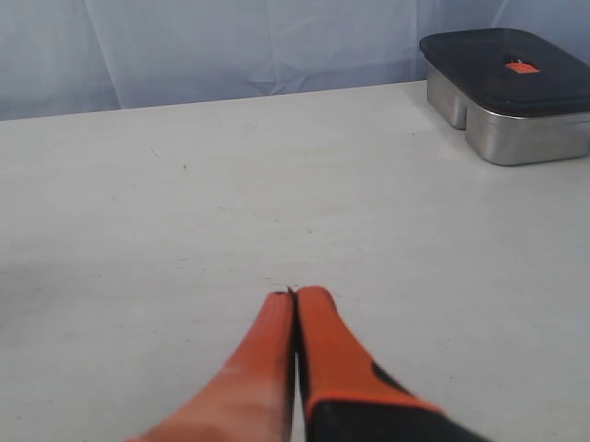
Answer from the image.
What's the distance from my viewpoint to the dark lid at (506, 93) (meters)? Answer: About 0.449 meters.
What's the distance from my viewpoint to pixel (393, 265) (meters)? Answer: About 0.366 meters.
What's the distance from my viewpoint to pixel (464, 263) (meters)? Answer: About 0.365 meters.
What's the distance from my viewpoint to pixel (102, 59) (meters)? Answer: About 0.638 meters.
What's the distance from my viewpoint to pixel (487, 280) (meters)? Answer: About 0.351 meters.
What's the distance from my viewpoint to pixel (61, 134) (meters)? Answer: About 0.581 meters.
